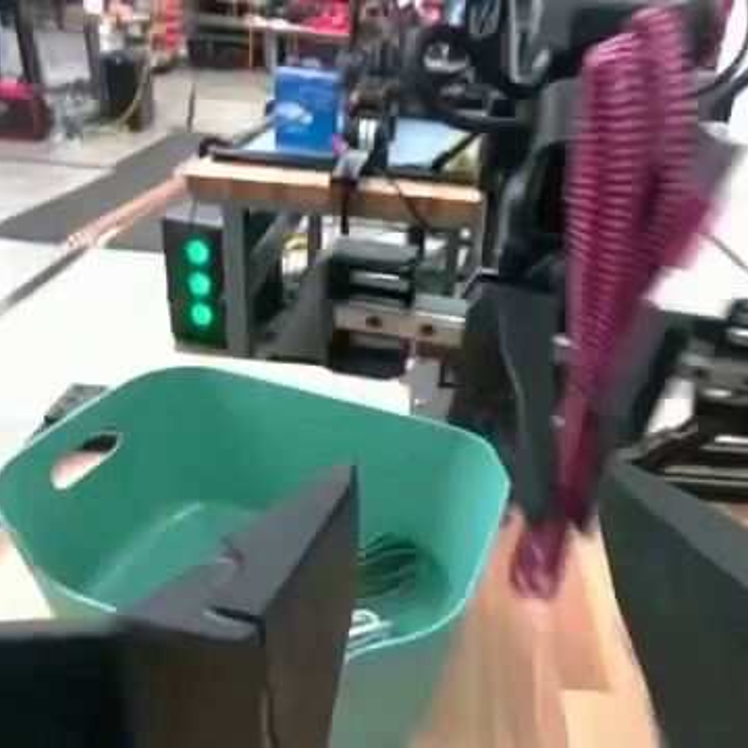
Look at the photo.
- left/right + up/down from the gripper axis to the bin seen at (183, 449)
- Left by 19.5 cm / down by 15.9 cm
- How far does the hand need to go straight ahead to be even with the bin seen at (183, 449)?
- 34.4 cm
